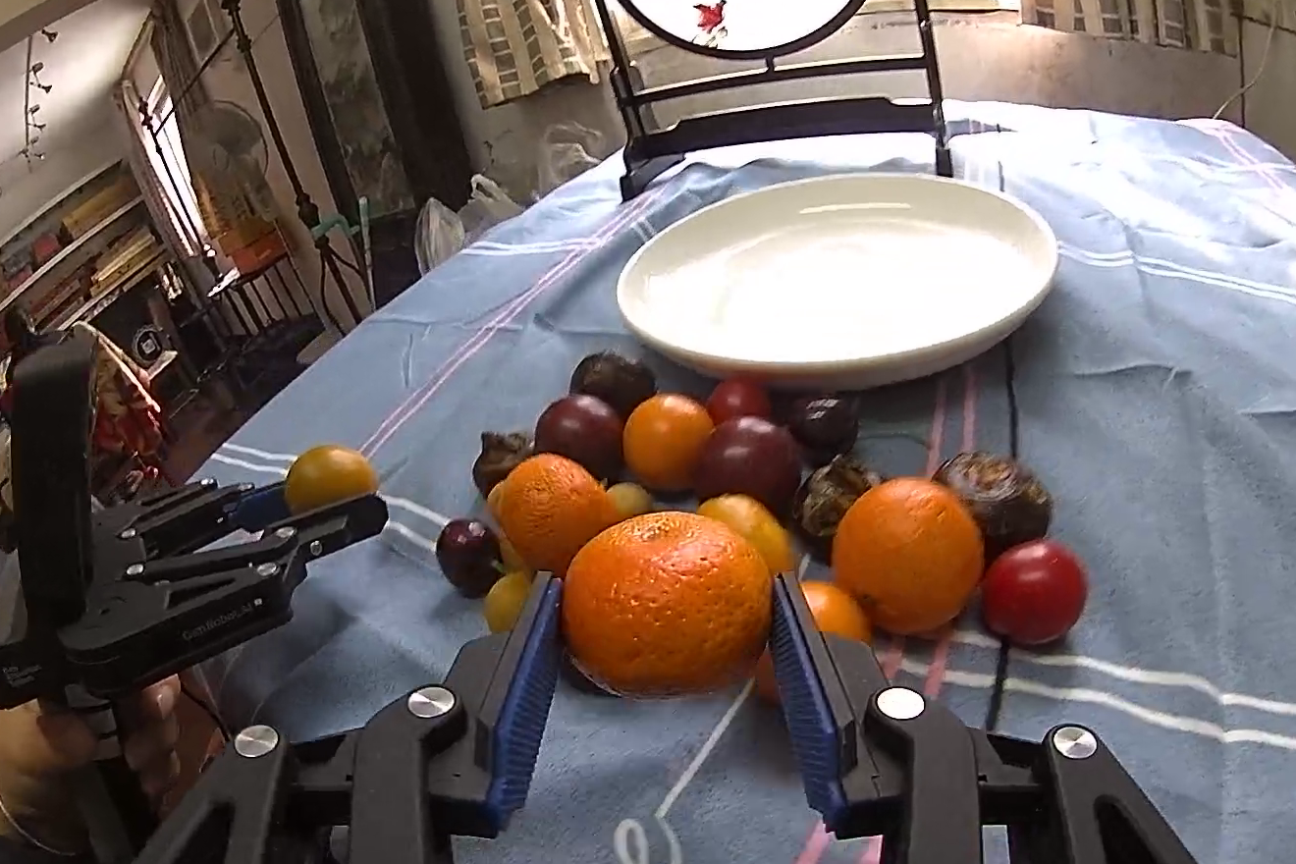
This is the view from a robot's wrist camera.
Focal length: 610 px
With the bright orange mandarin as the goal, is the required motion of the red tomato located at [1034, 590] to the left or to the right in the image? left
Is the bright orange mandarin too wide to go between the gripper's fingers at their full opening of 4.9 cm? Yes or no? no
